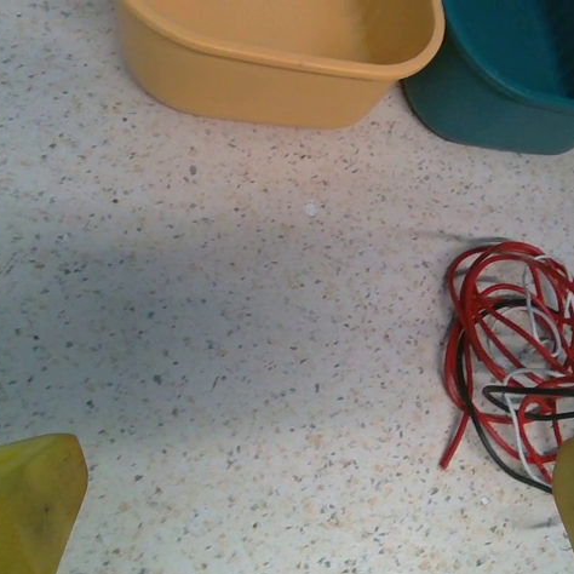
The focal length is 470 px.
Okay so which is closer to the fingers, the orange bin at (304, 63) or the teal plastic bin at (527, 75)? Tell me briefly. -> Looks like the orange bin.
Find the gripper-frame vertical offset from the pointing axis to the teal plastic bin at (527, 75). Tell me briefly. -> Move the gripper 5.7 cm up.
